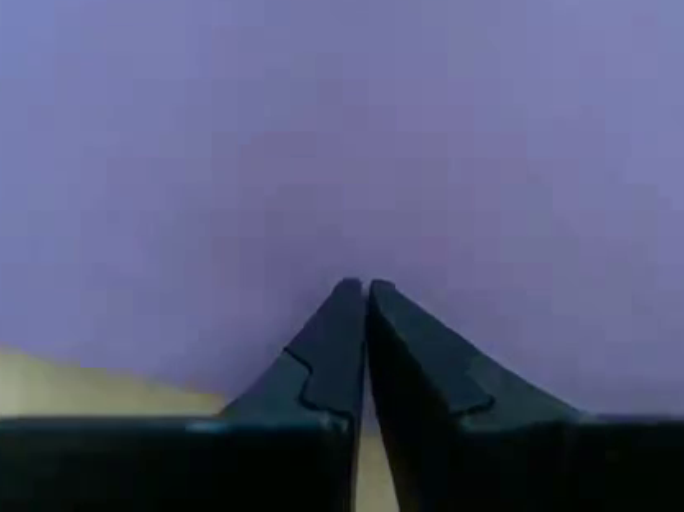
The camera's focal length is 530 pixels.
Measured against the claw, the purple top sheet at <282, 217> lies left.
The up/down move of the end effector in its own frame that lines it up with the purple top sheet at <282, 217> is 2.1 centimeters up.
